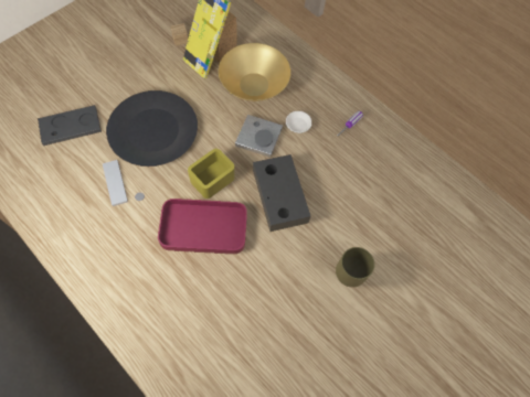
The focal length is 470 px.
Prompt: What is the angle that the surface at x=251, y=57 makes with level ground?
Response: ~43 degrees

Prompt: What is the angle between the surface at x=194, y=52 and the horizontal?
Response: ~64 degrees

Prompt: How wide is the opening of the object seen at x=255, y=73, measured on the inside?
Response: ~0.156 meters

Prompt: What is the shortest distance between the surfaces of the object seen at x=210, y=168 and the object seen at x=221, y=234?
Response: ~0.014 meters

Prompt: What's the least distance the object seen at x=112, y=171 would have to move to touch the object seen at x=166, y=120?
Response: ~0.009 meters

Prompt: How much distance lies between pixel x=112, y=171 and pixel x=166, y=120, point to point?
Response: ~0.161 meters

